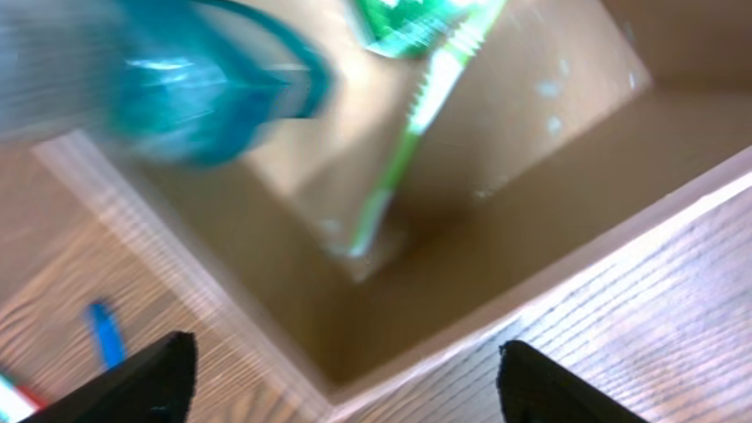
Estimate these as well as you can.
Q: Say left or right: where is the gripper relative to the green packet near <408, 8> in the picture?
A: left
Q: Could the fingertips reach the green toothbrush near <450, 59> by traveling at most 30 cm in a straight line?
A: Yes
